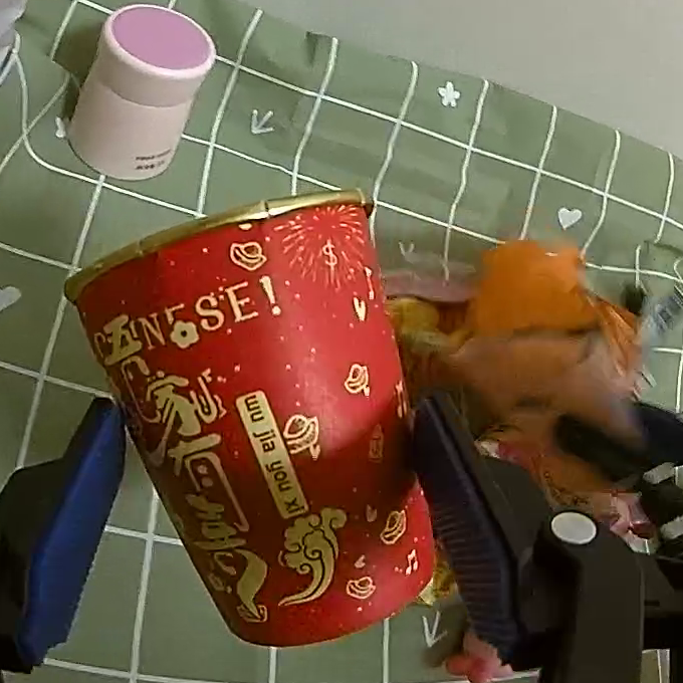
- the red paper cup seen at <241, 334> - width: 5.2 cm.
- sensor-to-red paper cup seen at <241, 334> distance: 10.4 cm.
